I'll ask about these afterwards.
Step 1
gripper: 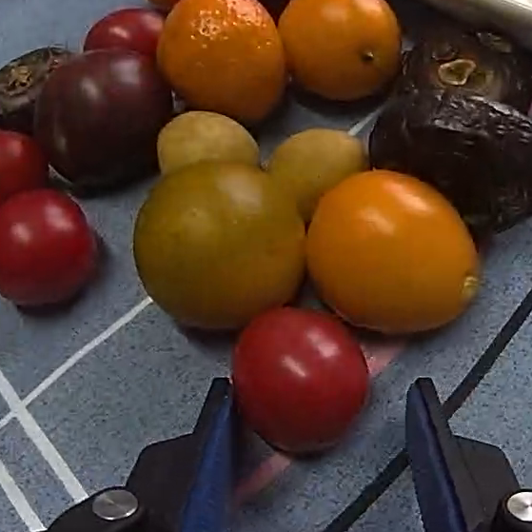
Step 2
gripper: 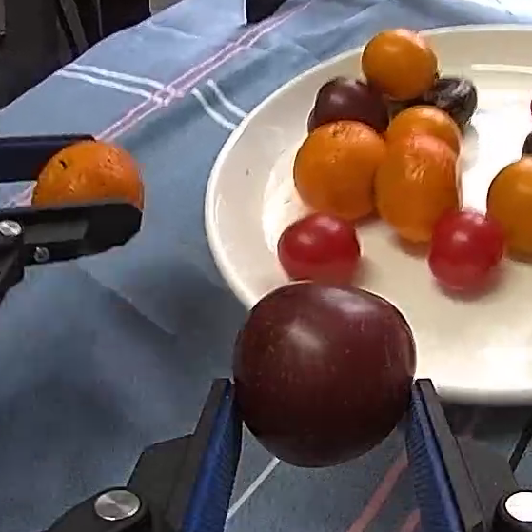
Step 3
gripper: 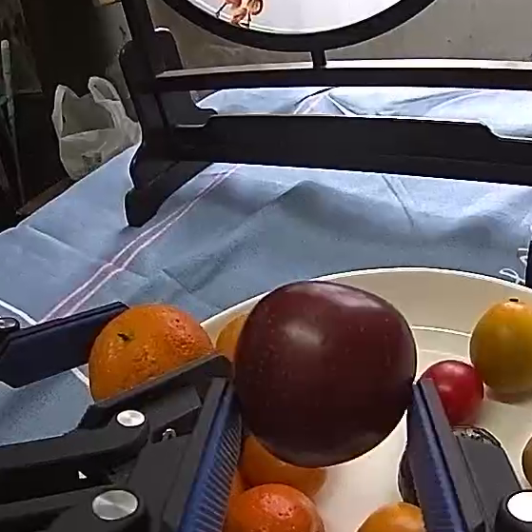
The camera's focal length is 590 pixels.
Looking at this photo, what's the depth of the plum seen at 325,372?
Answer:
Roughly 10.7 centimeters.
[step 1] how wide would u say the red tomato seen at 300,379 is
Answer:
Just about 2.7 centimeters.
